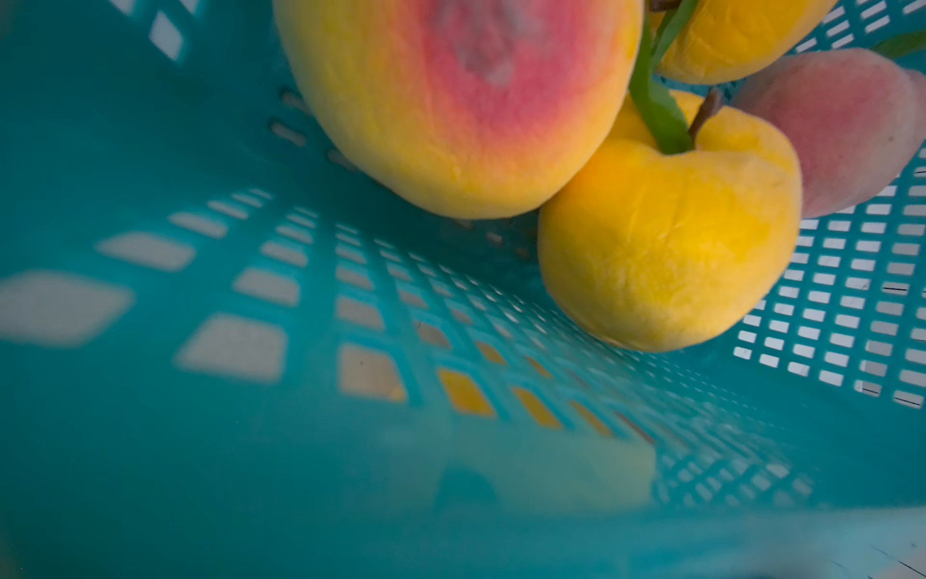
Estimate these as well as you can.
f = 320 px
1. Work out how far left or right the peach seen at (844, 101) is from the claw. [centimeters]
That's 14.8 cm right.
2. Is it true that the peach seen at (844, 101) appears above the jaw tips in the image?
Yes.
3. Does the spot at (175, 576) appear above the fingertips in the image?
No.
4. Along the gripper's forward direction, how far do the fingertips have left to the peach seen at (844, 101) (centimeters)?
Looks like 8.5 cm.
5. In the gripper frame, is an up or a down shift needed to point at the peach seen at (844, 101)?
You'd move up.
